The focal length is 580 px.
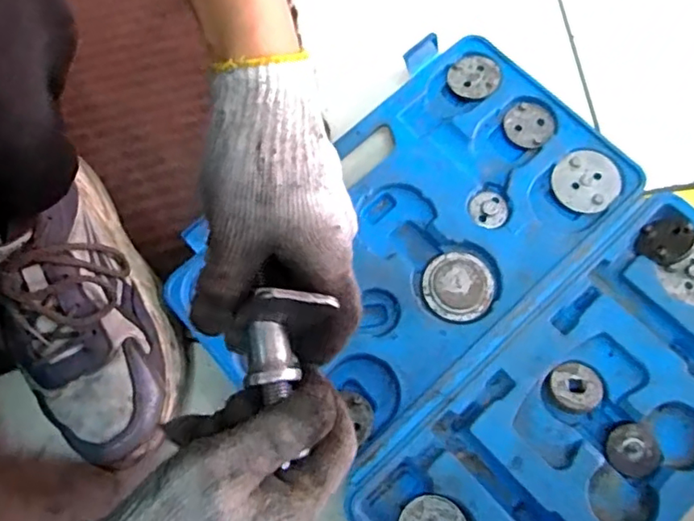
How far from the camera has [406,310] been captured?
1.407 feet

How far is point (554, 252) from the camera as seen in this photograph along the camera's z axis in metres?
0.435

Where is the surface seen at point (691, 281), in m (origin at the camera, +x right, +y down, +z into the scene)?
(0.257, 0.015, 0.430)

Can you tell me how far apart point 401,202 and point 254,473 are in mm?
258

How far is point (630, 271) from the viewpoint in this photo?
42.7 cm

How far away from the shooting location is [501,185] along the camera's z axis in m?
0.472

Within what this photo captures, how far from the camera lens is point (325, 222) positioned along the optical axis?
0.908ft

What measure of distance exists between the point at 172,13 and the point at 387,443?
43.3 cm

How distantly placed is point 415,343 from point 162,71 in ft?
1.113

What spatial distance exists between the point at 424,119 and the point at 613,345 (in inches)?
9.06

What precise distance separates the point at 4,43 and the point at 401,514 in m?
0.349

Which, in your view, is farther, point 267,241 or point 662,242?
point 662,242

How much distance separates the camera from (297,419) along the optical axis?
0.898ft

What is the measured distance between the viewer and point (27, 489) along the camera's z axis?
0.406 m

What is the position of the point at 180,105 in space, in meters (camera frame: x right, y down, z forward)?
(-0.148, -0.138, 0.515)

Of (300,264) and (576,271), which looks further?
(576,271)

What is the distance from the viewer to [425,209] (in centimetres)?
45.8

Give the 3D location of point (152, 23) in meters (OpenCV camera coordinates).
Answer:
(-0.183, -0.223, 0.546)

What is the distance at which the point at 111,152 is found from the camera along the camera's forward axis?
505 millimetres

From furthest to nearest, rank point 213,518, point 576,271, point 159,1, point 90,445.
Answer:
point 159,1 → point 576,271 → point 90,445 → point 213,518

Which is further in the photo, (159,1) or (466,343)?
(159,1)

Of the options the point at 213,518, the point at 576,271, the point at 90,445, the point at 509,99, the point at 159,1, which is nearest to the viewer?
the point at 213,518

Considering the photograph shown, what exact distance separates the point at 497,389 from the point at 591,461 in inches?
2.94
